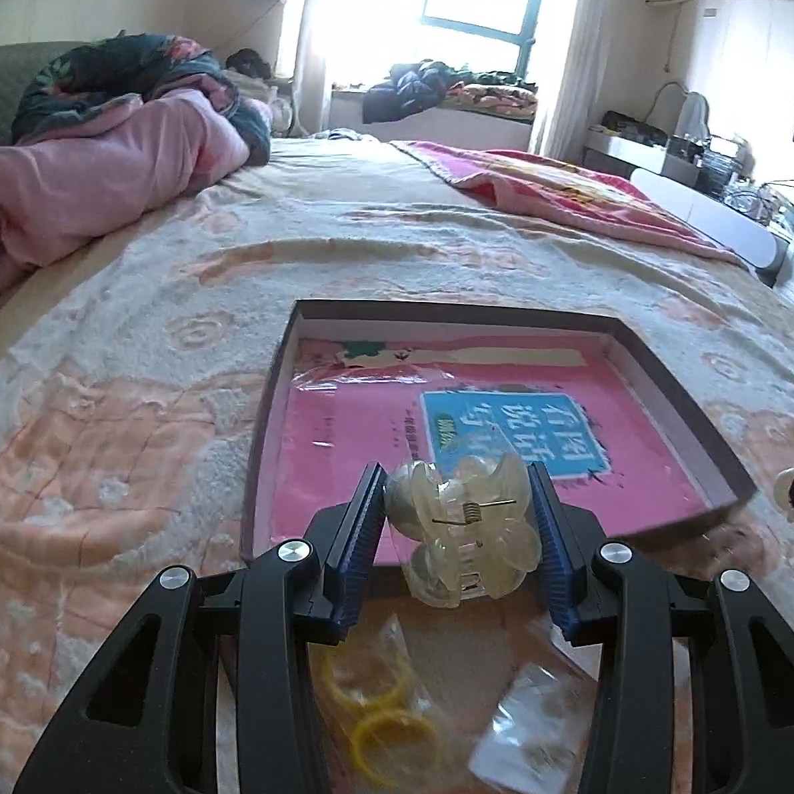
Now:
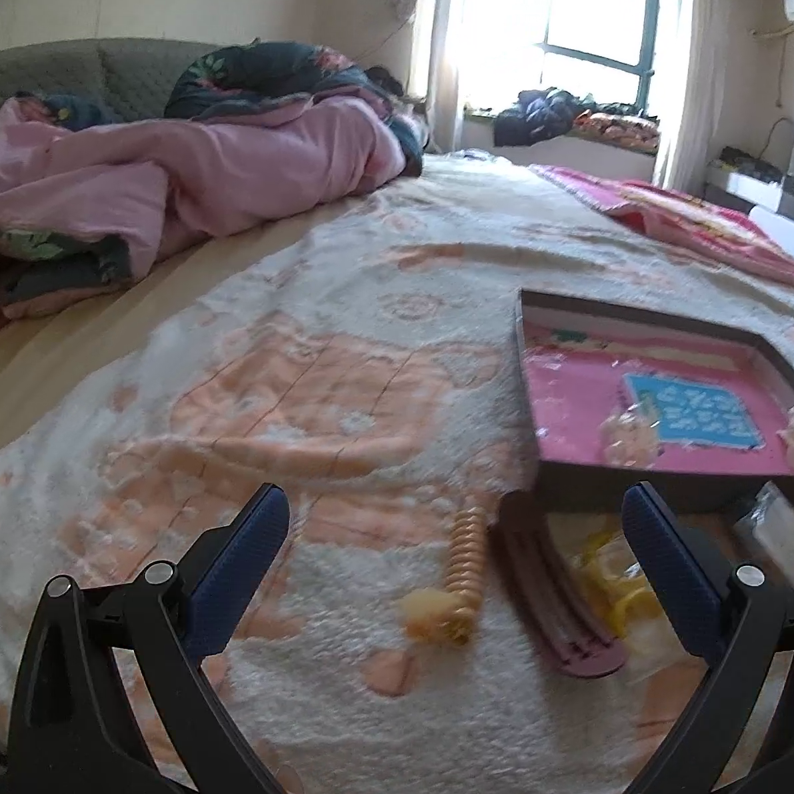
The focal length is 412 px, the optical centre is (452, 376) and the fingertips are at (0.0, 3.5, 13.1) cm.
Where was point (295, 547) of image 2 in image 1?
[58, 641]
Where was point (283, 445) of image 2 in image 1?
[44, 528]
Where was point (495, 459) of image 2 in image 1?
[232, 534]
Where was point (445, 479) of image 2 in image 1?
[181, 561]
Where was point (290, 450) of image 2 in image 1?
[48, 535]
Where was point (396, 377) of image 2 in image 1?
[159, 427]
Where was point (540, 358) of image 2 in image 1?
[316, 384]
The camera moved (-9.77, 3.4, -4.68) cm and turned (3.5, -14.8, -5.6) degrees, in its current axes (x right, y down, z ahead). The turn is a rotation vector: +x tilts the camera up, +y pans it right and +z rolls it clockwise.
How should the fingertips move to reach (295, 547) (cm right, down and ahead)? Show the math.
Same point in image 1: (58, 641)
Lens distortion: too large to triangulate
Depth by eye ≈ 18.2 cm
Right of the camera ≈ -7.8 cm
Down from the camera ≈ 8.5 cm
From the fingertips = (right, down, depth) − fingertips = (-7.8, 8.5, 18.2) − (0.0, 3.5, 13.1) = (-7.8, 5.0, 5.1) cm
Between the fingers? no
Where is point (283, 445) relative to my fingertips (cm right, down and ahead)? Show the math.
Same point in image 1: (44, 528)
Lens distortion: too large to triangulate
Depth by eye ≈ 22.7 cm
Right of the camera ≈ -10.0 cm
Down from the camera ≈ 4.0 cm
From the fingertips = (right, down, depth) − fingertips = (-10.0, 4.0, 22.7) − (0.0, 3.5, 13.1) = (-10.0, 0.5, 9.6) cm
Between the fingers? no
